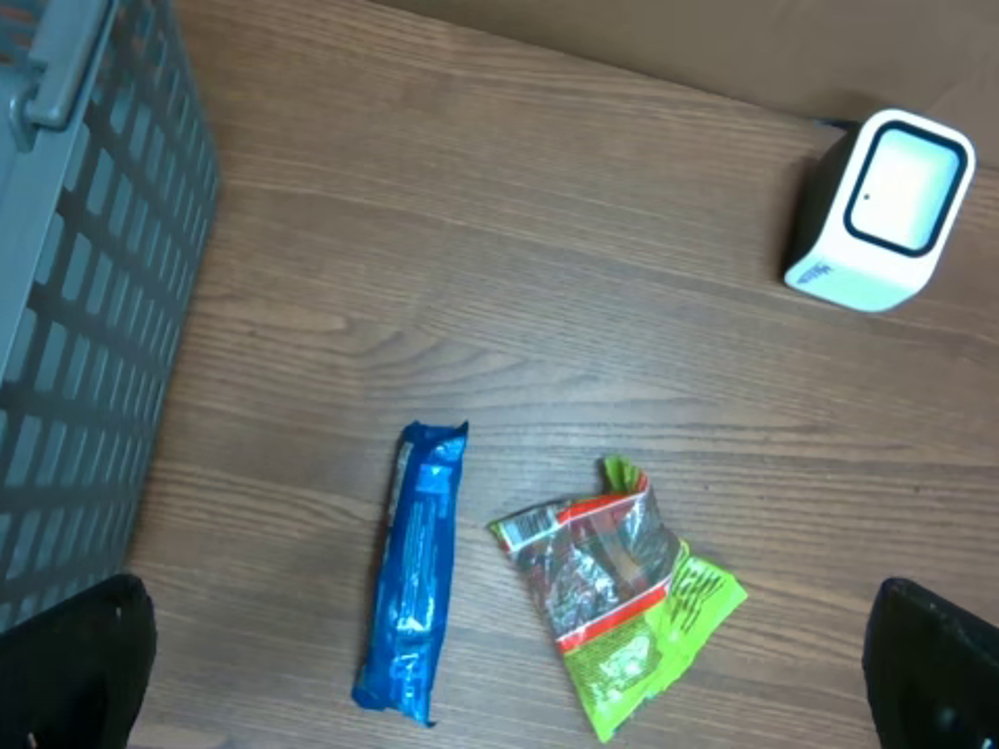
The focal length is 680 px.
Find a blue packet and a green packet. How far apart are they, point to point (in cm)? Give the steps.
Blue packet: at (394, 685), depth ~ 41.2 cm
Green packet: at (633, 600), depth ~ 43.7 cm
Gap across the image ~ 15.8 cm
Depth gap = 43.7 - 41.2 = 2.5 cm
Straight-line distance = sqrt(gap across the image**2 + depth gap**2) = sqrt(15.8**2 + 2.5**2) = 16.0 cm
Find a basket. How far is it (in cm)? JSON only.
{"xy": [23, 146], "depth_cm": 20.7}
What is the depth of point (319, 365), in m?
0.48
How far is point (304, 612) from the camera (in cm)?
44.9
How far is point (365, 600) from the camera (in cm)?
45.5
